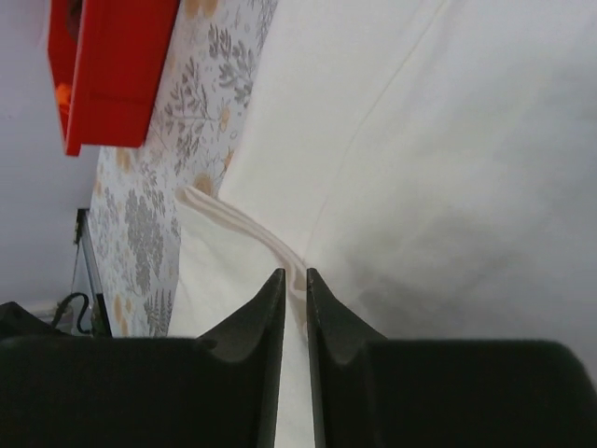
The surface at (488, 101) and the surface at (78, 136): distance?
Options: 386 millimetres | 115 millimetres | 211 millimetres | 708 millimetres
386 millimetres
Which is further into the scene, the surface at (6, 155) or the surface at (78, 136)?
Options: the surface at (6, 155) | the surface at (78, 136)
the surface at (6, 155)
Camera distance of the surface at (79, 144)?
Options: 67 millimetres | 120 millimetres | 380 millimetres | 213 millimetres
380 millimetres
